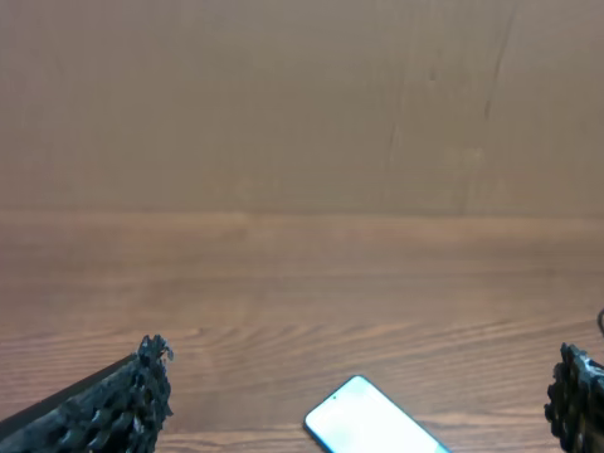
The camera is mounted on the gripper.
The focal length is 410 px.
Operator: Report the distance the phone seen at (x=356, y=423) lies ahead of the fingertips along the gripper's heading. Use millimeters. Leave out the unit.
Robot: 182
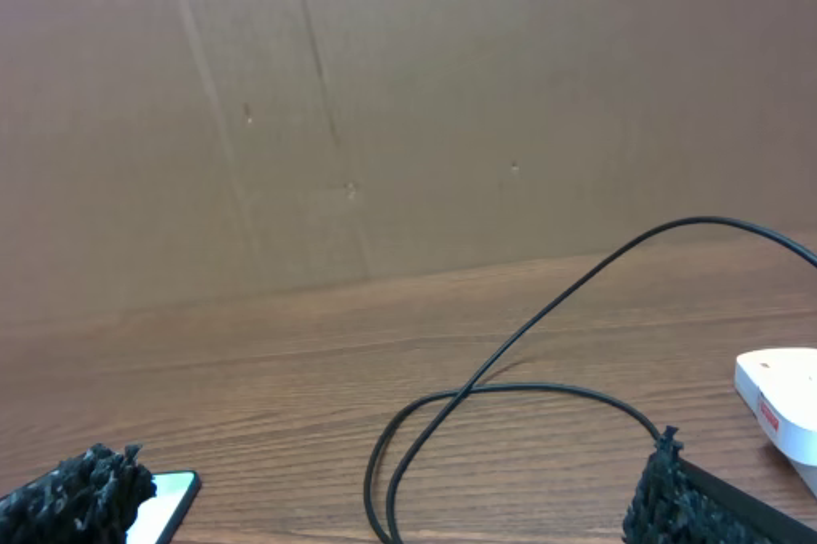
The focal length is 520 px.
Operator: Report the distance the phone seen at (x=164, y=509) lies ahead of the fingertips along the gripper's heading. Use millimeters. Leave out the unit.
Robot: 189
